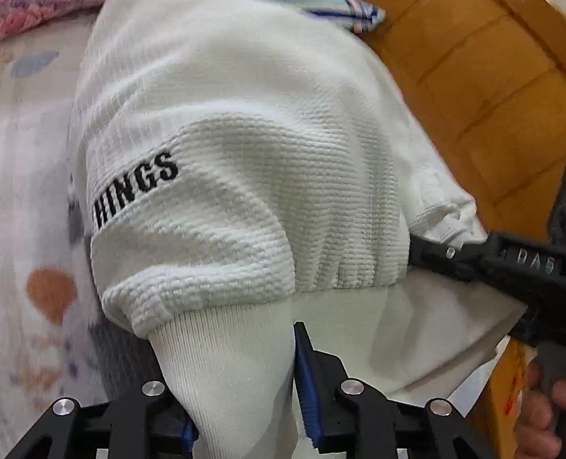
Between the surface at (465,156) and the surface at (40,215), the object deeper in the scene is the surface at (465,156).
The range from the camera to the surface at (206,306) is 0.07 m.
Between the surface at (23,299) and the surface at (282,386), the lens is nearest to the surface at (282,386).
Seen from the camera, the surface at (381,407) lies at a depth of 0.06 m.
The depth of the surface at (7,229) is 0.13 m.
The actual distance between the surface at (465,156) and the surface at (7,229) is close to 0.72 m.
